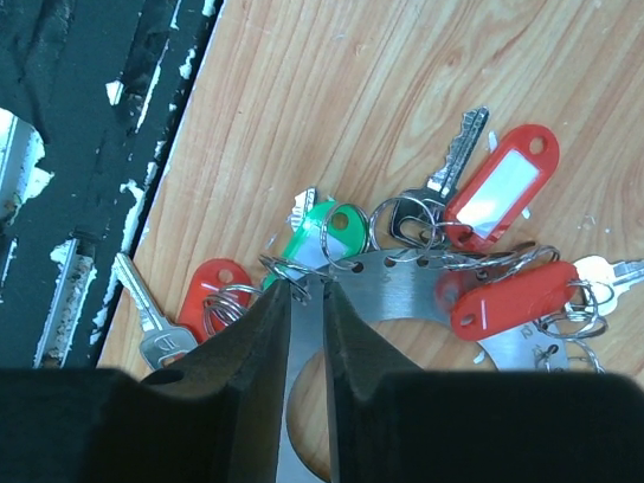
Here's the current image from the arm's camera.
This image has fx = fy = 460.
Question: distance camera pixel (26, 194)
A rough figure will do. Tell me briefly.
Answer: Pixel (26, 194) appears at a camera distance of 16 cm.

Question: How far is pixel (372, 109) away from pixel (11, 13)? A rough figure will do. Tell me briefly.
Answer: Between pixel (372, 109) and pixel (11, 13), the distance is 12 cm.

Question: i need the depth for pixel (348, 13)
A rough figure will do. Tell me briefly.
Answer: Pixel (348, 13) lies at roughly 14 cm from the camera.

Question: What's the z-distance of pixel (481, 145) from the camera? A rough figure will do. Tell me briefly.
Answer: The distance from the camera to pixel (481, 145) is 16 cm.

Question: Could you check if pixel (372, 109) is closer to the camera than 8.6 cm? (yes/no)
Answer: No.

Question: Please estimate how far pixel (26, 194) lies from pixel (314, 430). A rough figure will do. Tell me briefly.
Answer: In the real scene, pixel (26, 194) and pixel (314, 430) are separated by 14 cm, point to point.

